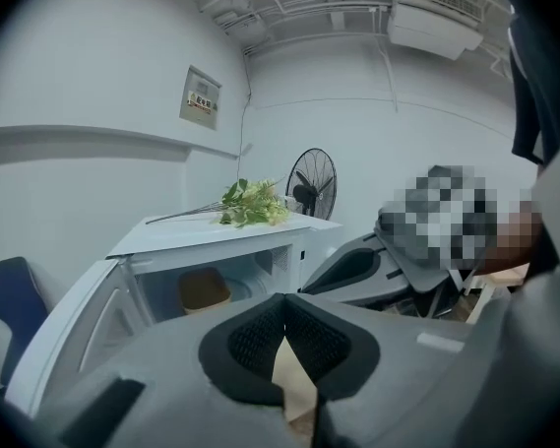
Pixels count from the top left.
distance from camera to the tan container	36.6 centimetres
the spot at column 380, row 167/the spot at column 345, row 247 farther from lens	the spot at column 380, row 167
